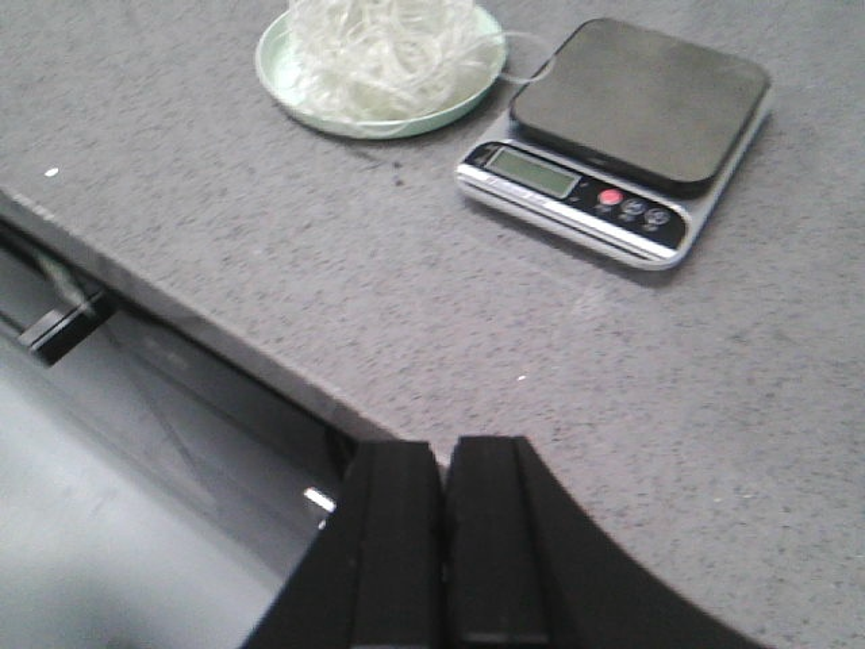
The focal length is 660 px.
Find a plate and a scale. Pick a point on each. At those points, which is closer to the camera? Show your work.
Plate: pixel (272, 53), depth ≈ 50.4 cm
Scale: pixel (614, 154), depth ≈ 40.0 cm
Comparison: 40.0 < 50.4
Closer: scale
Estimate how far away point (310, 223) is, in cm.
41.6
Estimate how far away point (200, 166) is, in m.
0.448
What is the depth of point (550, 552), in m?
0.080
